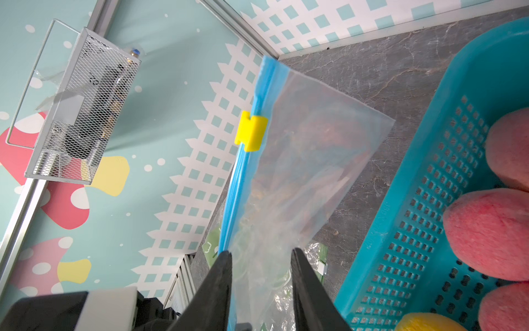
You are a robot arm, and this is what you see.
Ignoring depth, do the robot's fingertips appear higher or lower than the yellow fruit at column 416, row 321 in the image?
higher
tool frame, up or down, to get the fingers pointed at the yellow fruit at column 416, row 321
down
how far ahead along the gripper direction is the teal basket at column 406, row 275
6.0 cm
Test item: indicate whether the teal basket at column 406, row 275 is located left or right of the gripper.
right
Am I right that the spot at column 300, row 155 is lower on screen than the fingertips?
no
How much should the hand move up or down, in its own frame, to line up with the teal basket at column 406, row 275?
down by 9.6 cm
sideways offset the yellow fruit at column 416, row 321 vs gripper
right by 13.9 cm
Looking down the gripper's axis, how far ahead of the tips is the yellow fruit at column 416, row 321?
2.7 cm
